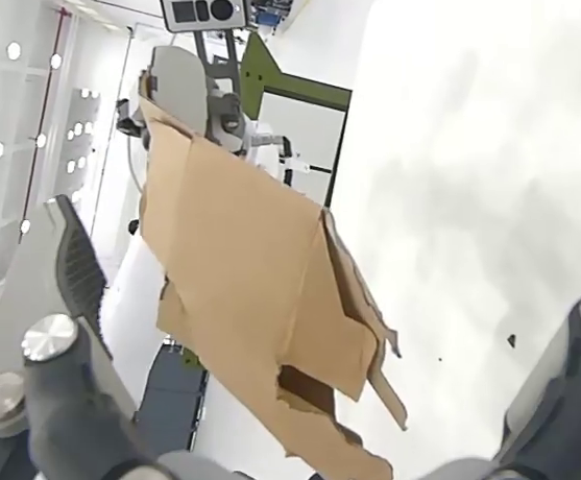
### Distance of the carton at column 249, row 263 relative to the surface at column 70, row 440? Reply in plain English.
Straight line: 15.5cm.

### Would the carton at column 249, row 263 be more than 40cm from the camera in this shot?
No

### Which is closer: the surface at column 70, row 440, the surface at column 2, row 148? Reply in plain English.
It looks like the surface at column 70, row 440 is nearer.

